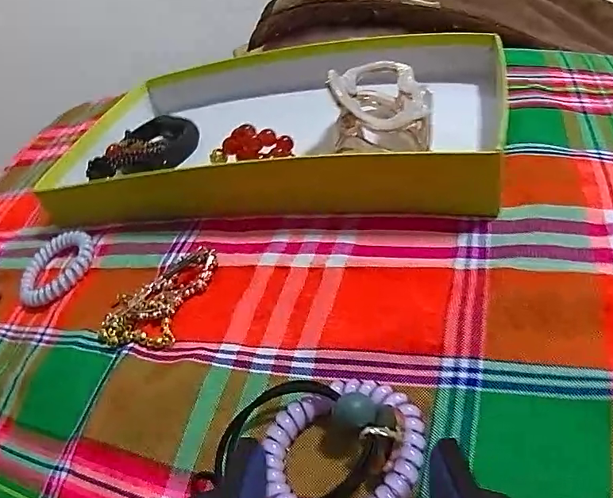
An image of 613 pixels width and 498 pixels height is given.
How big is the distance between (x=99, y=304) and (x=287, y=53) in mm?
217

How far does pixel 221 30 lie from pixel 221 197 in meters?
1.05

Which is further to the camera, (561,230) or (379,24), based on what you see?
(379,24)

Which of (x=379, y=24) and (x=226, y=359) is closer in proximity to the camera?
(x=226, y=359)

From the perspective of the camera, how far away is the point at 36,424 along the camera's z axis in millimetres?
182

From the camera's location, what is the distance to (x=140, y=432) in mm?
164

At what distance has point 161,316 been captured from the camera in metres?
0.20

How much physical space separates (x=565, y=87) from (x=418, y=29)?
0.602 feet

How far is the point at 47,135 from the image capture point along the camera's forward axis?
1.520 ft

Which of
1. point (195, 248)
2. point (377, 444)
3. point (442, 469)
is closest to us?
point (442, 469)

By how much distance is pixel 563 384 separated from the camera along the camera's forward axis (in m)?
0.13

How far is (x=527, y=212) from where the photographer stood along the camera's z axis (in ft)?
0.64

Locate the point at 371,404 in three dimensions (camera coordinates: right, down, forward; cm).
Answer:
(1.9, 4.6, 13.9)

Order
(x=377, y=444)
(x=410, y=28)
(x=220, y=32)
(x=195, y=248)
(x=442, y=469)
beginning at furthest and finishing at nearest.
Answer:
(x=220, y=32)
(x=410, y=28)
(x=195, y=248)
(x=377, y=444)
(x=442, y=469)

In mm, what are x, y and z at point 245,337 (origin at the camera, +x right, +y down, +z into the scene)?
(-23, 33, 185)

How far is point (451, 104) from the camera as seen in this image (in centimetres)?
28.0

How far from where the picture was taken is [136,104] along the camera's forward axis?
37.4 centimetres

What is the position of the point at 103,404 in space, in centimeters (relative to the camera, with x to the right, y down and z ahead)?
(-8.2, 5.9, 17.7)

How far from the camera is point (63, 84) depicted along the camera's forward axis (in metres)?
0.89

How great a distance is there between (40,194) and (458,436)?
280 mm

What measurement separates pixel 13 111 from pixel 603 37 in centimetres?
97.8

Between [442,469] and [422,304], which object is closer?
[442,469]
